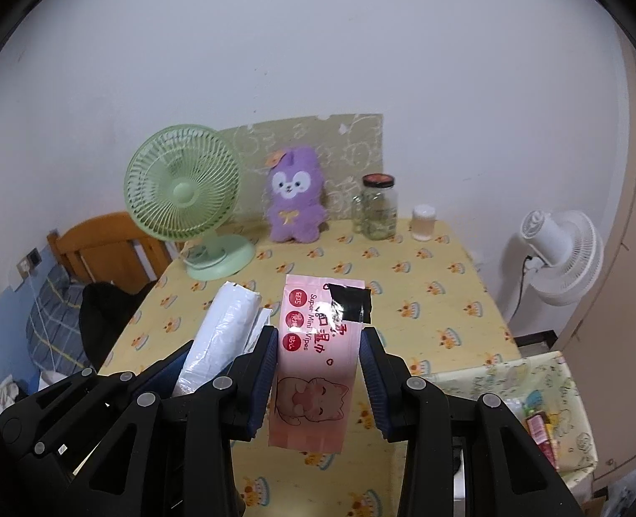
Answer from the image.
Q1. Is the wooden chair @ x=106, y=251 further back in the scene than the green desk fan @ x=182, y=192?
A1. Yep

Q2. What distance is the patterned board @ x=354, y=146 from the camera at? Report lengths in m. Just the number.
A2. 0.586

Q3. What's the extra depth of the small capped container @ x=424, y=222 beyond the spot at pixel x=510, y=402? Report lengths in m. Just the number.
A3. 0.351

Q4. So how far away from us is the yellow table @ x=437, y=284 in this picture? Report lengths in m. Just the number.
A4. 0.440

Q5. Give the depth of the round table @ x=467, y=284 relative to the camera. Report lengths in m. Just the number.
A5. 0.429

